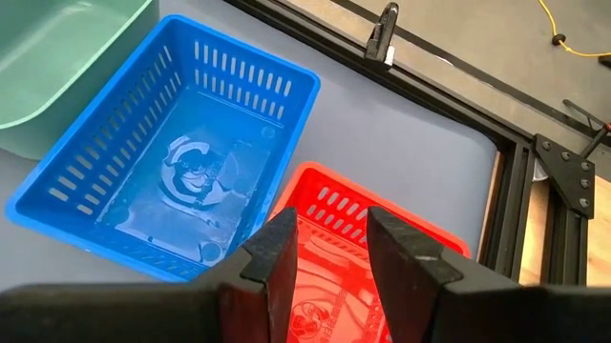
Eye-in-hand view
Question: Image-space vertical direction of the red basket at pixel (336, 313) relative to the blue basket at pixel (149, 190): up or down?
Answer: down

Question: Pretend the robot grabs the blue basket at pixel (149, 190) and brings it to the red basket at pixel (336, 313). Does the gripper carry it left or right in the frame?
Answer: right

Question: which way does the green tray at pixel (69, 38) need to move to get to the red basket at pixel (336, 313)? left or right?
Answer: right

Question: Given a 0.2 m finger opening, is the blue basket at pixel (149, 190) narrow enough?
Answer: yes

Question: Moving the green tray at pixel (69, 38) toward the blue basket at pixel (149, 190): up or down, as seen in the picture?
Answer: down

